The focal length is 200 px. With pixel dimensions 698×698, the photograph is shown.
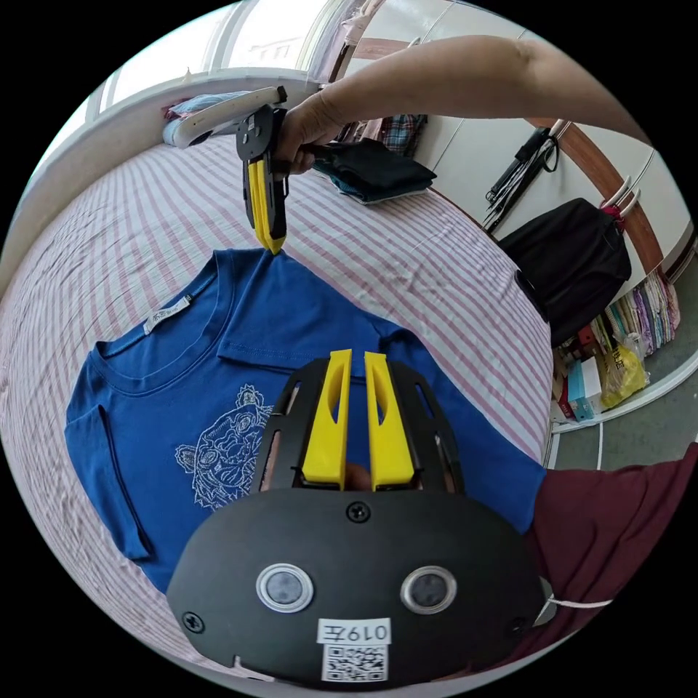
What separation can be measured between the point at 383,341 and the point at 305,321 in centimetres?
20.3

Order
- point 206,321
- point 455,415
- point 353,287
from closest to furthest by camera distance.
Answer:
point 206,321
point 455,415
point 353,287

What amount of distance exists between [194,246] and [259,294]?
345 millimetres

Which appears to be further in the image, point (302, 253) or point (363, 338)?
point (302, 253)

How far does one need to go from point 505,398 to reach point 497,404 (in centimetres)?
5.9

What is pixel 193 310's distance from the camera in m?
0.432

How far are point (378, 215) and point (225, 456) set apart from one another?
1048 mm

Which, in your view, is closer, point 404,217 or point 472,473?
point 472,473

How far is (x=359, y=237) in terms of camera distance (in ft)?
2.341

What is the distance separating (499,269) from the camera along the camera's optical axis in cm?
95.4

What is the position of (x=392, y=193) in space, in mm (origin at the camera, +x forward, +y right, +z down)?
(861, 216, -827)

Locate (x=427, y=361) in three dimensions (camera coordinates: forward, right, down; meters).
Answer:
(0.547, 0.213, 0.023)

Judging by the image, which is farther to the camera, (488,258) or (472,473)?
(488,258)

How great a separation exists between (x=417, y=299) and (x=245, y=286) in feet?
1.771

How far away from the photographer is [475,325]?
2.300ft

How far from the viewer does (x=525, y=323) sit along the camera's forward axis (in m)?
0.837

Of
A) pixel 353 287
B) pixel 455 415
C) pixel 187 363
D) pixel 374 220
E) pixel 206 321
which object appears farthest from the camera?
pixel 374 220

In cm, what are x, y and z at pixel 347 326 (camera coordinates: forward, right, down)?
(51.5, -1.0, -6.8)

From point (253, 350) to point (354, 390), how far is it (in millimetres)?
250

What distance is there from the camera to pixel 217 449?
33.3cm

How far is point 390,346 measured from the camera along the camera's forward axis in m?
0.528

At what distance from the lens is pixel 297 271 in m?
0.541

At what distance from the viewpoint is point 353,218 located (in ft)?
2.508
